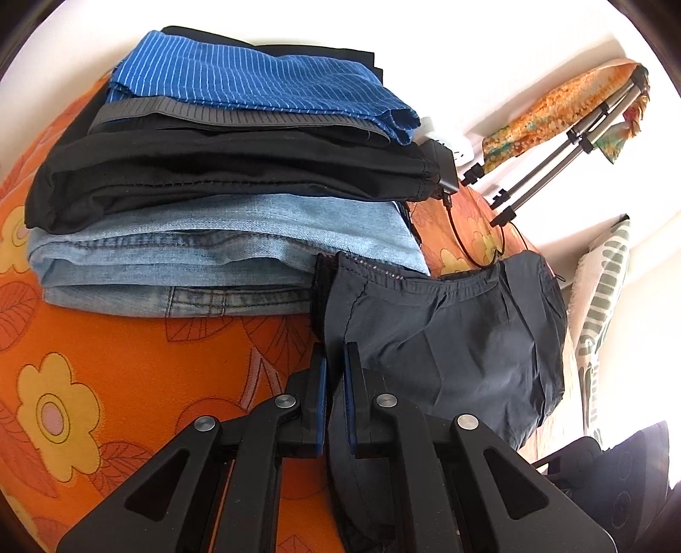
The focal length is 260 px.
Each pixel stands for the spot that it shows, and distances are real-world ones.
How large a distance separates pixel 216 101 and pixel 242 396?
0.157 m

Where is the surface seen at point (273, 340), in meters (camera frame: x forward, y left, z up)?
(0.134, 0.033, -0.031)

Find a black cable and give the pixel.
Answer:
(465, 255)

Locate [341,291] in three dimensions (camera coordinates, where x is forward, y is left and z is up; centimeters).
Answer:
(12.1, -0.3, -0.4)

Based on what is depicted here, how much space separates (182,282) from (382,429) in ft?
0.333

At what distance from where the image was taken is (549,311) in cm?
35.8

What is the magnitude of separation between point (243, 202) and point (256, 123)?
0.156 feet

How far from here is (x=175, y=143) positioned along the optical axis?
0.257 ft

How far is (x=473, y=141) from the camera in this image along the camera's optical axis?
33.7 centimetres

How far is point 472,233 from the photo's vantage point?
0.326m

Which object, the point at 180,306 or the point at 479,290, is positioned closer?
the point at 180,306

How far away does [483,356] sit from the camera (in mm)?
192

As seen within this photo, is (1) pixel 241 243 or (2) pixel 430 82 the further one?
(2) pixel 430 82

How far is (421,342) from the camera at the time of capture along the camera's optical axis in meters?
0.164

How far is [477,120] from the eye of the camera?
29.7cm

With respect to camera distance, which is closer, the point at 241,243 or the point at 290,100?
the point at 241,243

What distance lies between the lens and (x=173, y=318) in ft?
0.366

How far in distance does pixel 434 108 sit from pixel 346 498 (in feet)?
1.384
